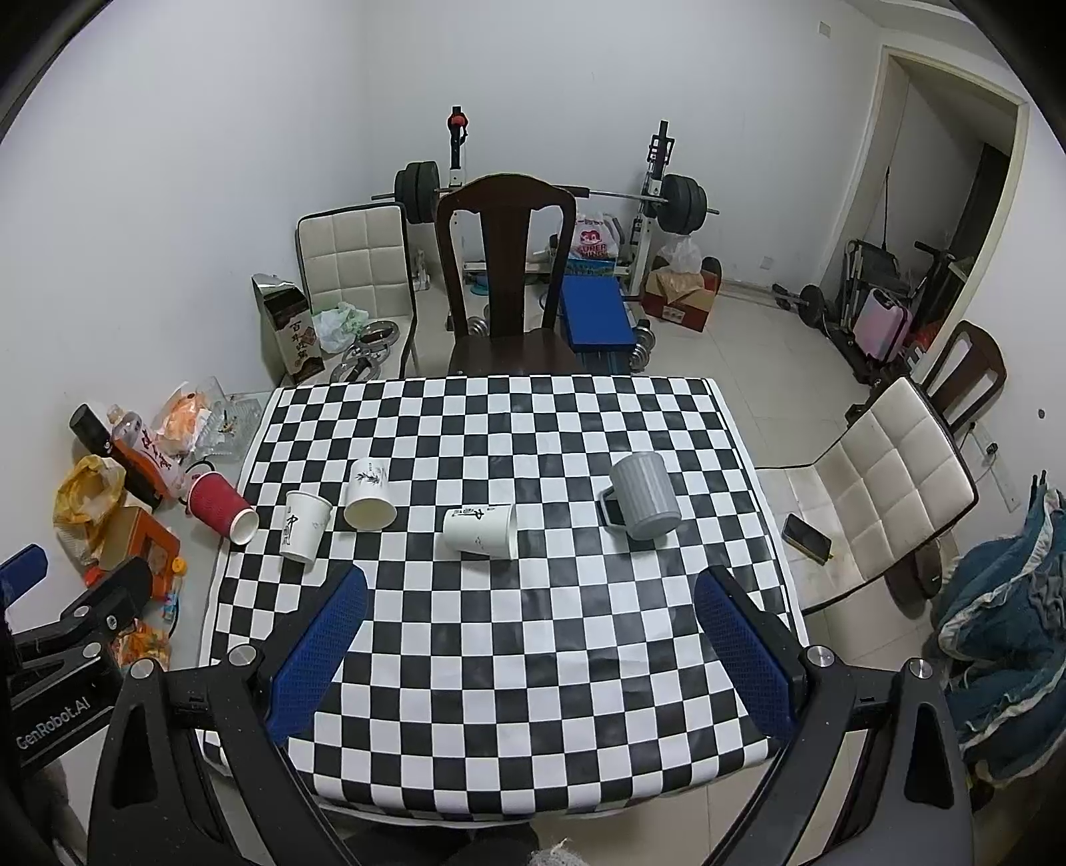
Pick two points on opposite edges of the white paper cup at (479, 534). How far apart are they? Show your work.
Actual size ≈ 5.9 cm
Edge pixels: (479, 505), (480, 552)
Size in the image = √((480 - 479)² + (552 - 505)²) = 47 px
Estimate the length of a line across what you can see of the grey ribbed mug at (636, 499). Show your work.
Actual size ≈ 11.6 cm
Edge pixels: (623, 458), (650, 539)
Size in the image = √((650 - 623)² + (539 - 458)²) = 85 px
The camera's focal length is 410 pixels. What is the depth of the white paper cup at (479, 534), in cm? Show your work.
Distance = focal length · actual size / size in the image = 410 · 5.9 / 47 = 51.5 cm
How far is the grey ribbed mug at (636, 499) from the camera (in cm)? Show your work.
Distance = focal length · actual size / size in the image = 410 · 11.6 / 85 = 56.0 cm
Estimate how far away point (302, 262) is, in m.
1.168
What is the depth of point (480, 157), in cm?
171.5
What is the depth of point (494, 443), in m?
0.647
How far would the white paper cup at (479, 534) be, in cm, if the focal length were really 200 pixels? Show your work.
Distance = focal length · actual size / size in the image = 200 · 5.9 / 47 = 25.1 cm
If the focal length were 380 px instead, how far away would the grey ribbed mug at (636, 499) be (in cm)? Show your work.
Distance = focal length · actual size / size in the image = 380 · 11.6 / 85 = 51.9 cm
